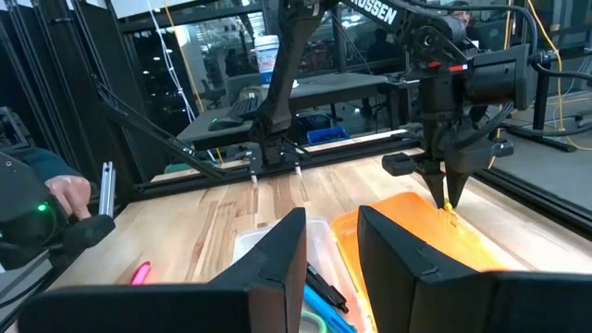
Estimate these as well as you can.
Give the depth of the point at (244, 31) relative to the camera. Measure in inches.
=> ~136.9 in.
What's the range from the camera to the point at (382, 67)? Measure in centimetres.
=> ~354.6 cm.
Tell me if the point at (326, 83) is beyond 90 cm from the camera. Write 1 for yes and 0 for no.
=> 1
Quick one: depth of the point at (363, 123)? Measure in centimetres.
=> ~339.1 cm.
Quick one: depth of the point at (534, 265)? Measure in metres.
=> ~0.334 m.
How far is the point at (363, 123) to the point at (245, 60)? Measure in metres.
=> ~1.573 m.
